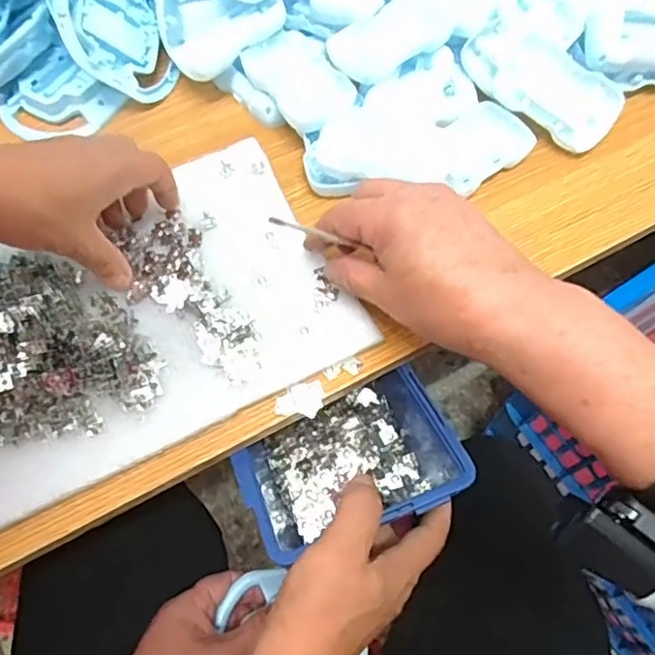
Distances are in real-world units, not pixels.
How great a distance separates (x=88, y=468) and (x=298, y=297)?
15.8cm

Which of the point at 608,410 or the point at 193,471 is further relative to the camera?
the point at 193,471

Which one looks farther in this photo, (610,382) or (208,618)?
(208,618)

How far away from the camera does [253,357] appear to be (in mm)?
356

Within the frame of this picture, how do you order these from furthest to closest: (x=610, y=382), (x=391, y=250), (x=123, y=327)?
(x=123, y=327) > (x=391, y=250) > (x=610, y=382)

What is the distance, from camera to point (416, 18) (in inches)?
18.04

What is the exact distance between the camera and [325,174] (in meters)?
0.419

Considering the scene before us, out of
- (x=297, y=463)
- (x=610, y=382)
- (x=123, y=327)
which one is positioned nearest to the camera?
(x=610, y=382)

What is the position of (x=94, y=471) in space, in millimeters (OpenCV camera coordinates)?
(-130, 80, 328)

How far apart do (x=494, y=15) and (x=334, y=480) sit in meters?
0.365

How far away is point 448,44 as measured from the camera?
0.454 metres

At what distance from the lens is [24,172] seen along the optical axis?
29.2 centimetres

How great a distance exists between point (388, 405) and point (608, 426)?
16.3 centimetres

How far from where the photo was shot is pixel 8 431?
331 mm

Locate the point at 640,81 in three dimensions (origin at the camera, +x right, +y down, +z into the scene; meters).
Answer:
(0.242, -0.190, 0.471)

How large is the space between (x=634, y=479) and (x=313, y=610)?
0.515ft

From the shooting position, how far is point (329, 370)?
1.191 feet

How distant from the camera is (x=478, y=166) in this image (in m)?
0.432

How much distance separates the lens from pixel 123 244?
0.394 meters

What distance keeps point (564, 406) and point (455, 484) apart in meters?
0.078

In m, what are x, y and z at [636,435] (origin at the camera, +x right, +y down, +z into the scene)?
(0.136, 0.048, 0.268)

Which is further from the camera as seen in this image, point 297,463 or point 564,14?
point 564,14

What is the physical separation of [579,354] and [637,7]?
1.061 feet
